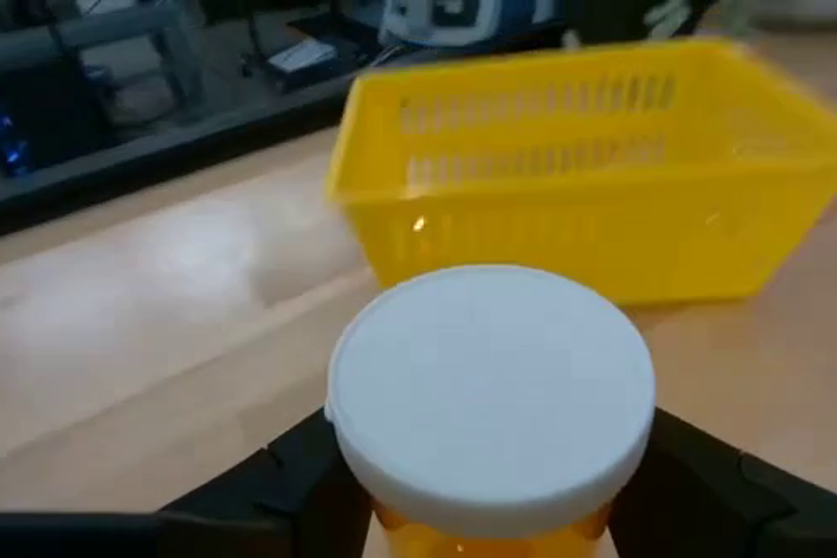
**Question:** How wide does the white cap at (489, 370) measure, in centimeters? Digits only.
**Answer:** 4.0

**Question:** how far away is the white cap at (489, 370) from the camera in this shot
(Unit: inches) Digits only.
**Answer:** 2.8

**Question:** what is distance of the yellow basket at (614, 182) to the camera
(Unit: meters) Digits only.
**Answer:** 0.141

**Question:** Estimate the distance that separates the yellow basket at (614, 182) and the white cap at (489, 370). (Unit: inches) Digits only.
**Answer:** 3.6

